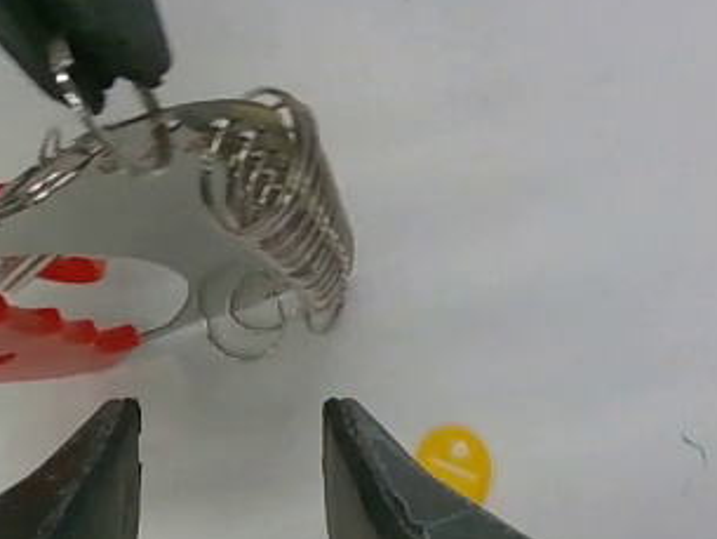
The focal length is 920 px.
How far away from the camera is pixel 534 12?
321 millimetres

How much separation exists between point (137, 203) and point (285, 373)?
0.381 feet

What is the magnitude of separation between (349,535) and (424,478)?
14 mm

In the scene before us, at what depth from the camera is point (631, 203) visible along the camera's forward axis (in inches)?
12.01

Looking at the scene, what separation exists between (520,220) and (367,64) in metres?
0.068

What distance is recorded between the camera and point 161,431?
0.241 m

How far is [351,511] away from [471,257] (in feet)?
0.593

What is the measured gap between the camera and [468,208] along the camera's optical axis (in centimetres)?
28.9

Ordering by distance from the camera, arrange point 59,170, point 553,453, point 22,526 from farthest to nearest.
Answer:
point 553,453
point 59,170
point 22,526

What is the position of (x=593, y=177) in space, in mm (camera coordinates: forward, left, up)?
(305, -74, 29)

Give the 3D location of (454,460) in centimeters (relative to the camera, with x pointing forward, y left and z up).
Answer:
(26.1, -2.7, -5.4)

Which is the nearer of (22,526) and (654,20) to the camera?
(22,526)

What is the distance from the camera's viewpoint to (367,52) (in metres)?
0.298

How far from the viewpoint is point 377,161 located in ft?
0.939

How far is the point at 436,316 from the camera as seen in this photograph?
274 millimetres

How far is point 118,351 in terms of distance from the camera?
23.1cm

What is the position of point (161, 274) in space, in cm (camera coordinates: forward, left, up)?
(25.5, 5.6, -0.1)

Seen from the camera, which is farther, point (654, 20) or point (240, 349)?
point (654, 20)

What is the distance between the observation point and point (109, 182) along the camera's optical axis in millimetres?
139

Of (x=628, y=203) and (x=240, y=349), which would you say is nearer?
(x=240, y=349)

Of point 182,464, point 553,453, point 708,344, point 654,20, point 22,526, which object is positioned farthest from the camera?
point 654,20

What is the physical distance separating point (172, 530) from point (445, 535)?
160mm

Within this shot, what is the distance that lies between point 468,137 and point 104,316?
128 mm
